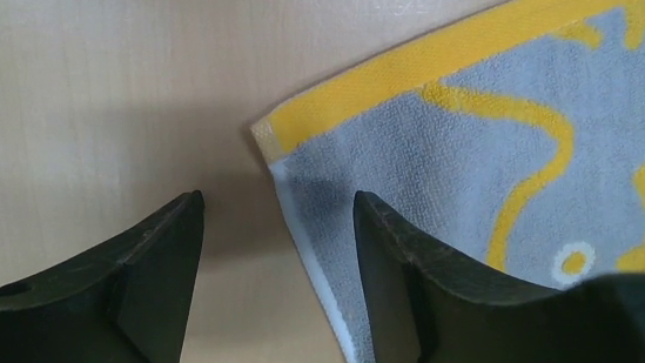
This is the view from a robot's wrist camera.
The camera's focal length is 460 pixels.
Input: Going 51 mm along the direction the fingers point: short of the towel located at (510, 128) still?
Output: no
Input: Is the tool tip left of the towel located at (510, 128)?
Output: yes
